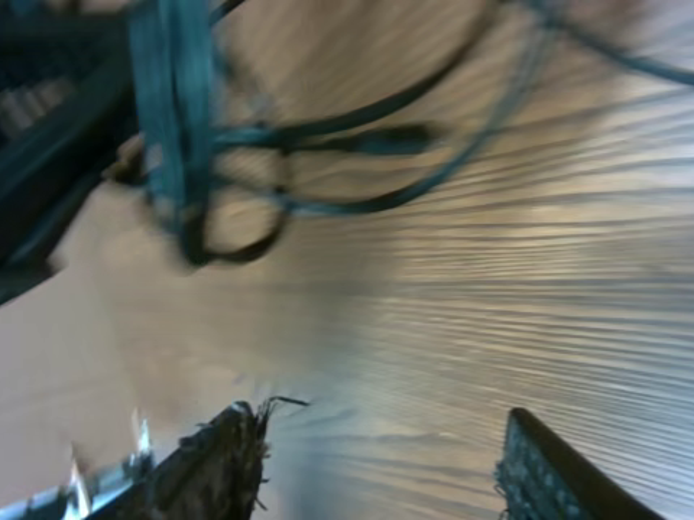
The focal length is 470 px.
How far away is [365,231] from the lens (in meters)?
0.276

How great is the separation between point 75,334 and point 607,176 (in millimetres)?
857

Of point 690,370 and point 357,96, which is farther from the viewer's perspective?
point 357,96

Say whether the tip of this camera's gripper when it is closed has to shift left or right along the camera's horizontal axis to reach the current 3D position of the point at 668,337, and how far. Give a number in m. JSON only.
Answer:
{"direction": "right", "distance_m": 0.107}

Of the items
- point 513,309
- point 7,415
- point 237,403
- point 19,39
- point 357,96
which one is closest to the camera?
point 19,39

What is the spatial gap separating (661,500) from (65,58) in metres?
0.252

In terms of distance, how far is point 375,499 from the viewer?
0.327 m

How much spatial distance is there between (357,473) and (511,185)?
9.48 inches

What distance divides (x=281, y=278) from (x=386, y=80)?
0.179 meters

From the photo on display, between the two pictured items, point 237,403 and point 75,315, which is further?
point 75,315

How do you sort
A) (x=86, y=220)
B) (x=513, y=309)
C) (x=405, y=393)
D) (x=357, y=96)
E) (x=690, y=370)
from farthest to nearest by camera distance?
(x=86, y=220)
(x=405, y=393)
(x=357, y=96)
(x=513, y=309)
(x=690, y=370)

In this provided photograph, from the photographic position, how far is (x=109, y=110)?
0.130 meters

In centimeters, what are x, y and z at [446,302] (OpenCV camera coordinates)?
(5.1, 2.2, 23.8)

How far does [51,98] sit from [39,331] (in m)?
0.770

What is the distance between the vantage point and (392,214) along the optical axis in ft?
0.837

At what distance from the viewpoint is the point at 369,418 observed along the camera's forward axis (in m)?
0.311

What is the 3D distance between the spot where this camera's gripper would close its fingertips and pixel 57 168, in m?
0.106

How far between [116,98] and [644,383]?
0.654 feet

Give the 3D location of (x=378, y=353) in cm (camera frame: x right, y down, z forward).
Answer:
(2.0, 5.8, 29.0)

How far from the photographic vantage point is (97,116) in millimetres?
128

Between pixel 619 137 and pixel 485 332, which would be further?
pixel 485 332

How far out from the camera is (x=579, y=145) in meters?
0.169

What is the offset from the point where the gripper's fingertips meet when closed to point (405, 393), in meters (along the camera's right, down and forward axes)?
(0.027, 0.045, 0.183)

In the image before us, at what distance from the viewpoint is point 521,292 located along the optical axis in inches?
7.93

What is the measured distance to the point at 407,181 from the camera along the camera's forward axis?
9.49 inches

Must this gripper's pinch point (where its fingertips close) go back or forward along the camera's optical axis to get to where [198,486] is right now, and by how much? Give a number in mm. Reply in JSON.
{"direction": "back", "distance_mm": 29}

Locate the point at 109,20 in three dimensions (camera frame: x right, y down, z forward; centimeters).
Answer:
(-6.4, -6.5, 13.3)
